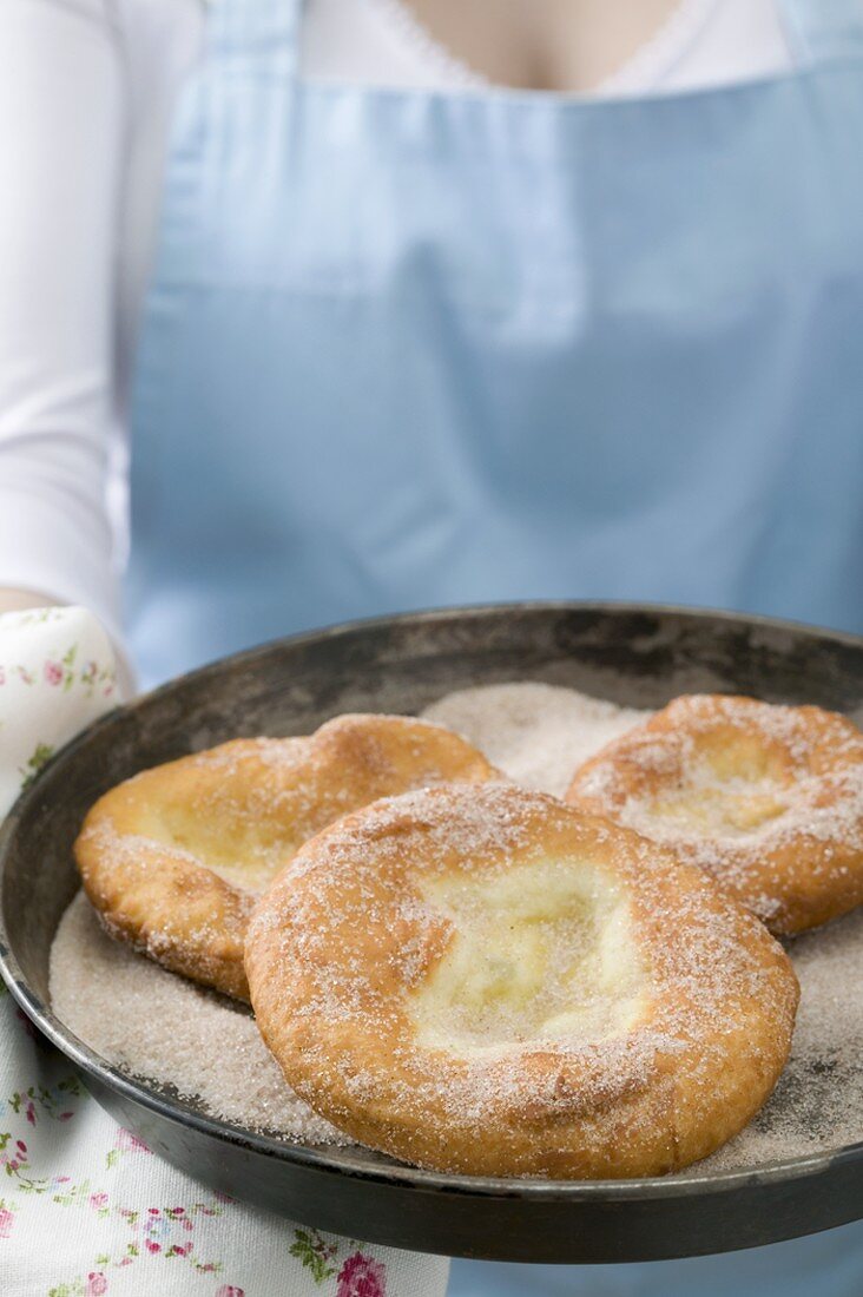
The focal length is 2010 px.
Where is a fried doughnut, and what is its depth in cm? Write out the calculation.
Location: (518, 988)
Edges: (249, 934), (786, 1047)
Size in pixels = √((786 - 249)² + (1047 - 934)²) = 549 px
True size ≈ 11.9 cm
Depth = focal length · true size / size in pixels = 2010 · 11.9 / 549 = 43.6 cm
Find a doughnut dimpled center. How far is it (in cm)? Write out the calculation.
Location: (531, 960)
Edges: (412, 994), (632, 934)
Size in pixels = √((632 - 412)² + (994 - 934)²) = 228 px
True size ≈ 5.1 cm
Depth = focal length · true size / size in pixels = 2010 · 5.1 / 228 = 45.0 cm
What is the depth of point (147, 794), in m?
0.522
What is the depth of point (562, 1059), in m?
0.410
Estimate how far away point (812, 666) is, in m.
0.603
